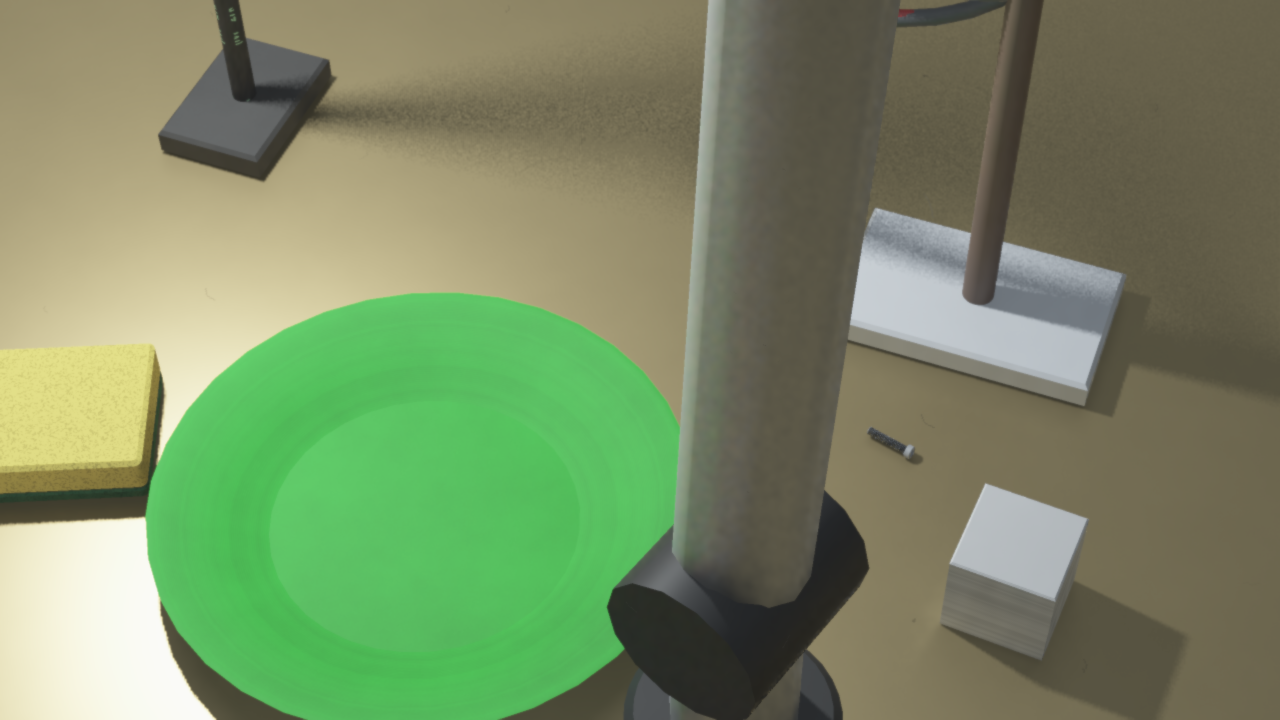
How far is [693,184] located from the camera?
3.709 feet

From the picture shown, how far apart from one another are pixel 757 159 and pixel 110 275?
563 millimetres

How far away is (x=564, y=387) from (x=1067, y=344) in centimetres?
23.6

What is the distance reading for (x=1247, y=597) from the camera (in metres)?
0.964

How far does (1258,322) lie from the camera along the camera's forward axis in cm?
106.7

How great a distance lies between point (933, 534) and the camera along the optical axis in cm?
98.8

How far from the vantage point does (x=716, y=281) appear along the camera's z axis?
26.08 inches

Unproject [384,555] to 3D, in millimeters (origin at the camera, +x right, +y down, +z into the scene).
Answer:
(-112, 86, 978)

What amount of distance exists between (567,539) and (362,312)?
156mm

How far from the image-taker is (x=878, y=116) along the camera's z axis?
24.29 inches

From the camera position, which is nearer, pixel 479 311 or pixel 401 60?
pixel 479 311

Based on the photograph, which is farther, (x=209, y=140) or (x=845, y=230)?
(x=209, y=140)

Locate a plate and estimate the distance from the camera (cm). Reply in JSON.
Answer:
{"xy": [412, 509], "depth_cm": 99.4}

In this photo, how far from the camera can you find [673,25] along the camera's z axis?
3.968ft

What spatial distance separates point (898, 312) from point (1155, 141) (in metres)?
0.195

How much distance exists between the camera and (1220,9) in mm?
1214

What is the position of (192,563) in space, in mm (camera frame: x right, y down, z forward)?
(-194, 88, 961)

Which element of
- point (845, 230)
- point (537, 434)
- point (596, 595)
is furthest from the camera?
point (537, 434)
